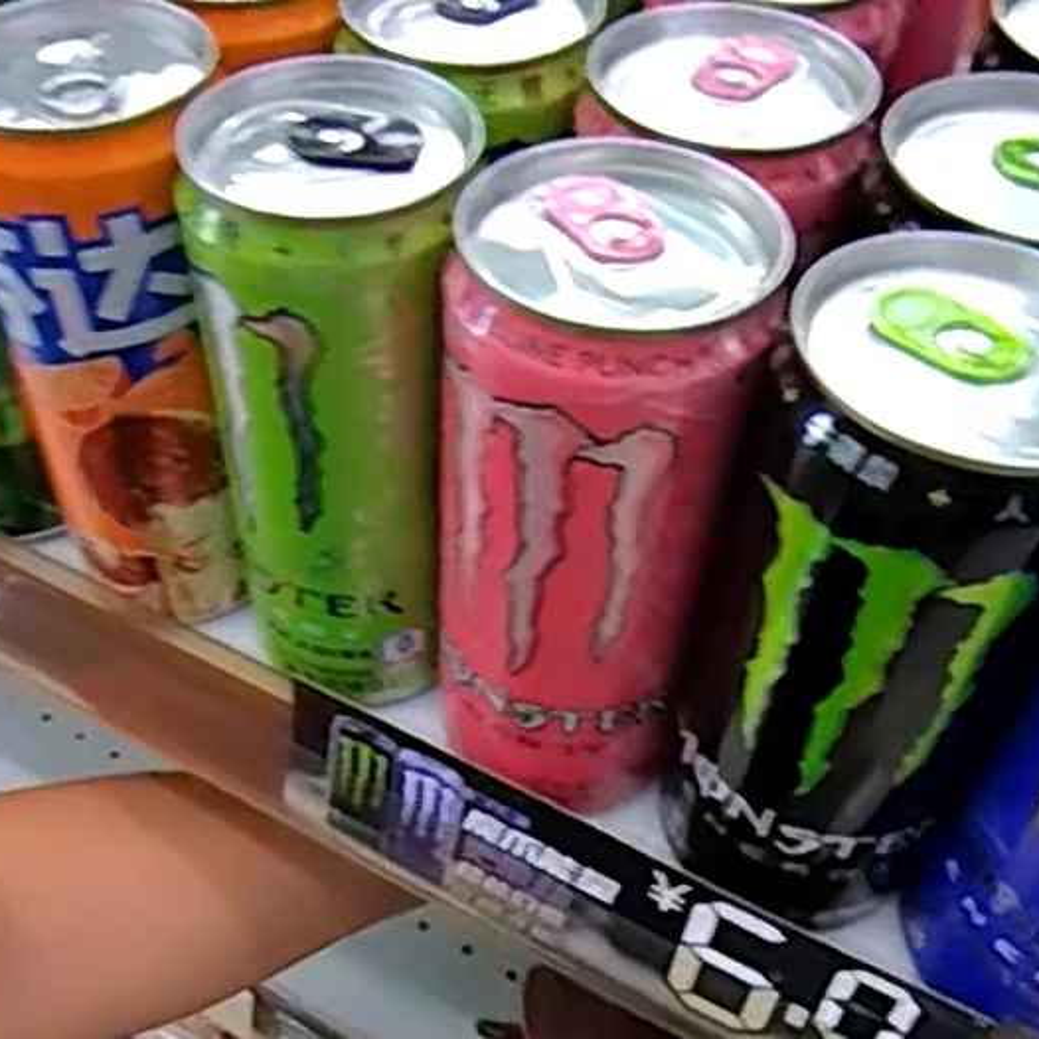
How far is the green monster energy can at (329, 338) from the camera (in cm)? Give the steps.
Endpoints: (341, 53), (283, 673)
Physical span ≈ 13.6 cm
Span in pixels = √((341 - 283)² + (673 - 53)²) = 623 px
Focal length ≈ 1220 px
Depth = focal length × physical span / span in pixels = 1220 × 13.6 / 623 = 26.6 cm
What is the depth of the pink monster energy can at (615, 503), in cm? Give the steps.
Endpoints: (650, 139), (490, 772)
Physical span ≈ 13.1 cm
Span in pixels = √((650 - 490)² + (772 - 139)²) = 653 px
Depth = focal length × physical span / span in pixels = 1220 × 13.1 / 653 = 24.5 cm
